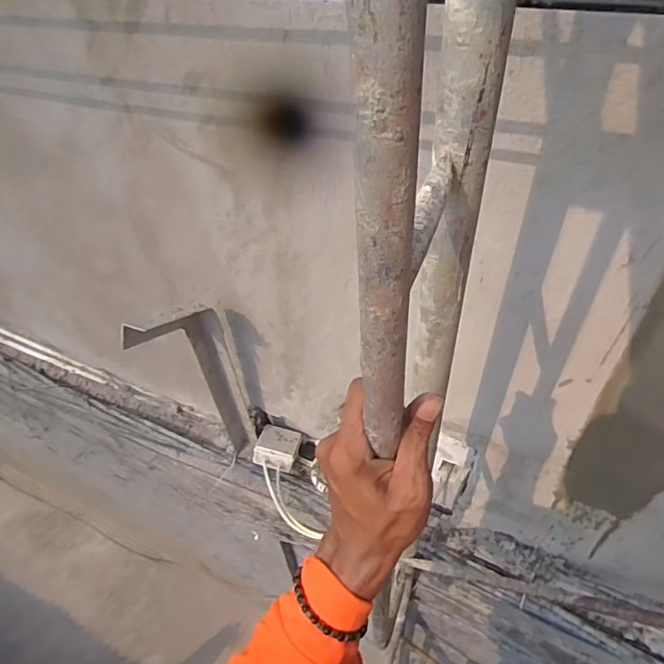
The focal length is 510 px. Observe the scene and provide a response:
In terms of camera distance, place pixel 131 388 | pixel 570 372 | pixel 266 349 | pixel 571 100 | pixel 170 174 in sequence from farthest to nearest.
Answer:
1. pixel 131 388
2. pixel 266 349
3. pixel 170 174
4. pixel 570 372
5. pixel 571 100

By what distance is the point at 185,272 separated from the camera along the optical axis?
3.475 ft

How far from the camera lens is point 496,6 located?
28.8cm

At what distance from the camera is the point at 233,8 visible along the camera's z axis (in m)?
0.612

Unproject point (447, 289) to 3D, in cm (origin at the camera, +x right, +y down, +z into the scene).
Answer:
(10.4, -3.8, 45.5)

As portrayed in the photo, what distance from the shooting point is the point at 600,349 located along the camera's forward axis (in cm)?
70.3

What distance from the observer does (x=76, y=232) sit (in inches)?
43.89

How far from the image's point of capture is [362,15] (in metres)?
0.151

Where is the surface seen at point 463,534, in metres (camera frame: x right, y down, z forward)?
(0.337, 0.519, 1.302)

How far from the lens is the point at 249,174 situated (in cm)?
77.3

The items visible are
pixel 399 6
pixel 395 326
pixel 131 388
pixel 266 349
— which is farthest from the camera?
pixel 131 388

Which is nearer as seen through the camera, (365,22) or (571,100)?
(365,22)

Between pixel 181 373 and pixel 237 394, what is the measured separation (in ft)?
1.040

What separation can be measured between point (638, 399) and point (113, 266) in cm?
109.4

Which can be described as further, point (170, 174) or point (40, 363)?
point (40, 363)

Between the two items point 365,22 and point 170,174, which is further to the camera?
point 170,174

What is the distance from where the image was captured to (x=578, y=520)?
1059mm

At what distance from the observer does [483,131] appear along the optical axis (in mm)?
346

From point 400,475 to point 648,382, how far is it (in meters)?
0.536

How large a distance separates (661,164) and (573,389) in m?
0.379

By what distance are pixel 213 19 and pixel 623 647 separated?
4.705 feet

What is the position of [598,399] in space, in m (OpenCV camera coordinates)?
(0.406, 0.103, 0.773)

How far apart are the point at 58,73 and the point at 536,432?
102.1 cm
